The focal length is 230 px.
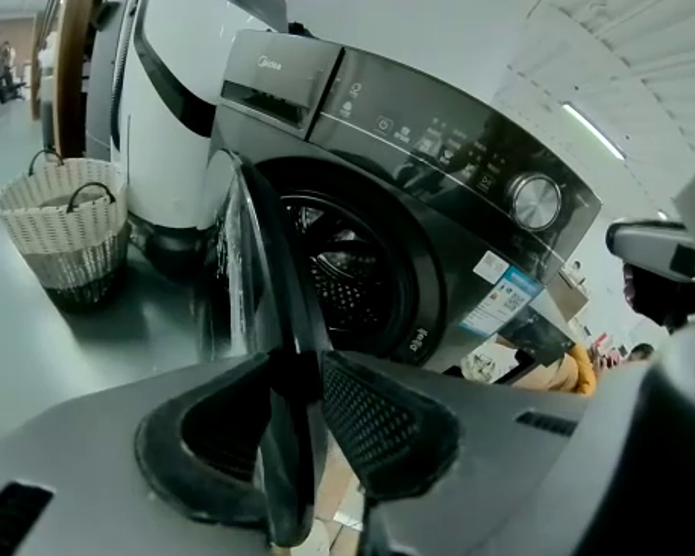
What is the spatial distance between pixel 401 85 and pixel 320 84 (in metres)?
0.100

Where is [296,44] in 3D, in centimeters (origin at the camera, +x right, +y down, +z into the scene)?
(-5.0, -30.4, 20.4)

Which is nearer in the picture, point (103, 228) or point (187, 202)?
point (103, 228)

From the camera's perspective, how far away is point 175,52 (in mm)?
300

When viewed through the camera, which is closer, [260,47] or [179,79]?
[260,47]

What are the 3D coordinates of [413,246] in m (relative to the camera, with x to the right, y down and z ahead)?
(0.090, -0.041, 0.313)

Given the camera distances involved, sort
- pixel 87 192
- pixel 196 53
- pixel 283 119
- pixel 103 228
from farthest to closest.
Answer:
pixel 87 192, pixel 103 228, pixel 196 53, pixel 283 119

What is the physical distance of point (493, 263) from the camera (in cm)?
28.7

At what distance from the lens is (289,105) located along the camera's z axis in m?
0.251

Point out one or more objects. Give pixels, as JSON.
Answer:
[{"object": "open drum", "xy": [339, 278]}]

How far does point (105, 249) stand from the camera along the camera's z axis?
43.2 centimetres

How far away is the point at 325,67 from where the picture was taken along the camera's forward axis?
0.213 m

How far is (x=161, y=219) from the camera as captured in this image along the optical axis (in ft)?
1.940

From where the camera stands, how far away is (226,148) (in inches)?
12.55

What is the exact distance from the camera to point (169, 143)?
1.461 feet

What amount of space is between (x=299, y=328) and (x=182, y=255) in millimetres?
811

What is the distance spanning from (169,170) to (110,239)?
10.88 inches

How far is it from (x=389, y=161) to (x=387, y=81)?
97 mm
